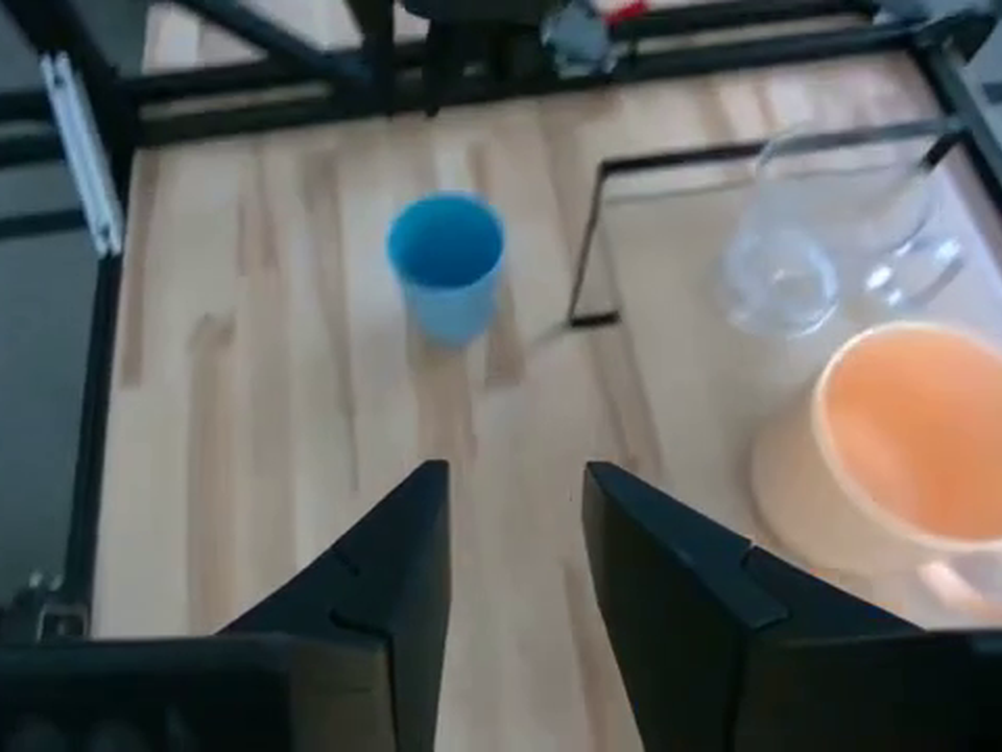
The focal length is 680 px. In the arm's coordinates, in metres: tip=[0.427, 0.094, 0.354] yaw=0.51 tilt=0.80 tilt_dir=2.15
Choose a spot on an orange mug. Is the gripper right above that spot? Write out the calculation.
Orange mug: at (934, 452)
Going straight down, the gripper lands at: (527, 643)
Offset right in the picture ≈ 0.172 m
Offset up in the picture ≈ 0.062 m
Picture right, in the arm's axes = (cos(yaw), sin(yaw)) = (cos(0.51), sin(0.51)) = (0.873, 0.488)
Picture up, in the arm's axes = (-sin(yaw), cos(yaw)) = (-0.488, 0.873)
Move = offset right · picture right + offset up · picture up = 0.172 · (0.873, 0.488) + 0.062 · (-0.488, 0.873) = (0.120, 0.138) m
Target = tip + move = (0.427, 0.094) + (0.120, 0.138) = (0.547, 0.232) m
Distance to move = √(0.120² + 0.138²) = 0.183 m
Lined up (within 0.02 m)? 0.183 ≥ 0.02, so no
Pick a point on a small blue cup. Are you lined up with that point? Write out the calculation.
Small blue cup: at (445, 264)
Going straight down, the gripper lands at: (527, 643)
Offset right in the picture ≈ -0.051 m
Offset up in the picture ≈ 0.254 m
Picture right, in the arm's axes = (cos(yaw), sin(yaw)) = (cos(0.51), sin(0.51)) = (0.873, 0.488)
Picture up, in the arm's axes = (-sin(yaw), cos(yaw)) = (-0.488, 0.873)
Move = offset right · picture right + offset up · picture up = -0.051 · (0.873, 0.488) + 0.254 · (-0.488, 0.873) = (-0.168, 0.197) m
Target = tip + move = (0.427, 0.094) + (-0.168, 0.197) = (0.259, 0.291) m
Distance to move = √((-0.168)² + 0.197²) = 0.259 m
Lined up (within 0.02 m)? 0.259 ≥ 0.02, so no
